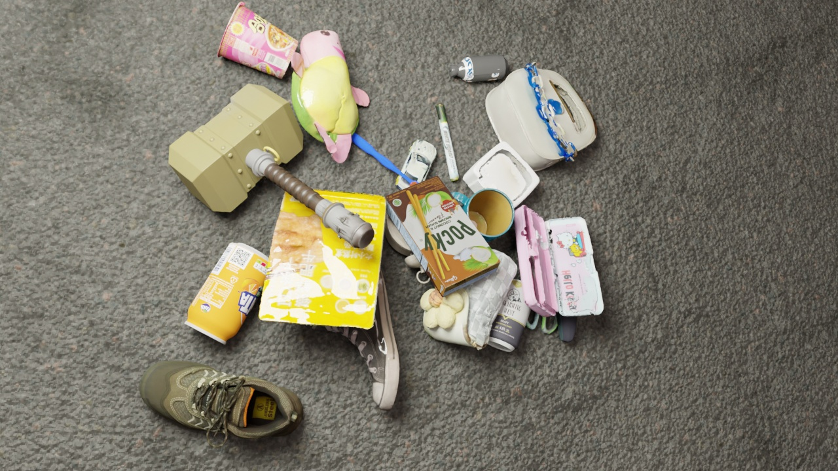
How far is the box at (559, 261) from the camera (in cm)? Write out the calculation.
Endpoints: (525, 205), (541, 315)
Physical size ≈ 19.3 cm
Size in the image = √((541 - 525)² + (315 - 205)²) = 111 px
Focal length ≈ 600 px
Depth = focal length · physical size / size in the image = 600 · 19.3 / 111 = 104.3 cm
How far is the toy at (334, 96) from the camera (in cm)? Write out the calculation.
Endpoints: (295, 52), (347, 157)
Physical size ≈ 19.5 cm
Size in the image = √((347 - 295)² + (157 - 52)²) = 117 px
Depth = focal length · physical size / size in the image = 600 · 19.5 / 117 = 100.0 cm
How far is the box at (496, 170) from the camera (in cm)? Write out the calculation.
Endpoints: (480, 158), (523, 201)
Physical size ≈ 10.8 cm
Size in the image = √((523 - 480)² + (201 - 158)²) = 61 px
Depth = focal length · physical size / size in the image = 600 · 10.8 / 61 = 106.2 cm
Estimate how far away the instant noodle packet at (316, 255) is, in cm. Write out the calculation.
Endpoints: (323, 189), (323, 326)
Physical size ≈ 20.5 cm
Size in the image = 326 - 189 = 137 px
Depth = focal length · physical size / size in the image = 600 · 20.5 / 137 = 89.8 cm
